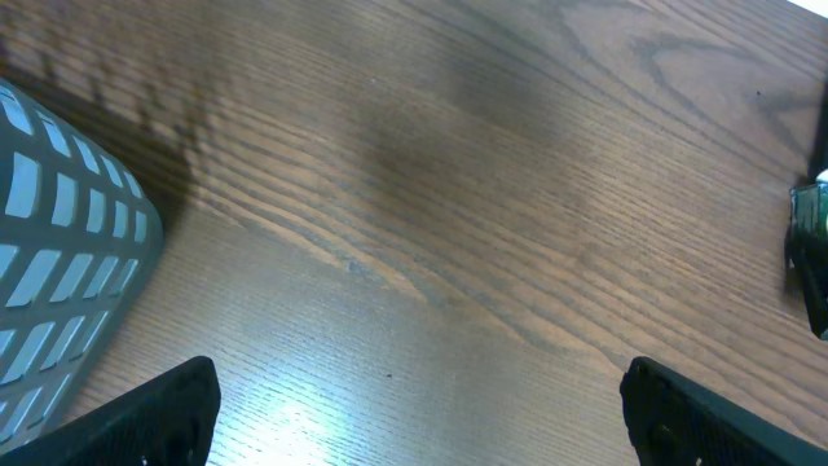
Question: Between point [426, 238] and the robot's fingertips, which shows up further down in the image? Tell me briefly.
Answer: In the image, the robot's fingertips appear further down.

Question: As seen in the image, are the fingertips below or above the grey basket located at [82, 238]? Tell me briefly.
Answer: The fingertips appear below the grey basket located at [82, 238] in the image.

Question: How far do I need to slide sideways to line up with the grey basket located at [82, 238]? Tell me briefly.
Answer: Should be 15 cm left.

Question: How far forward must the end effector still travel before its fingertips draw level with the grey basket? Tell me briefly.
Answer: 9 cm forward.

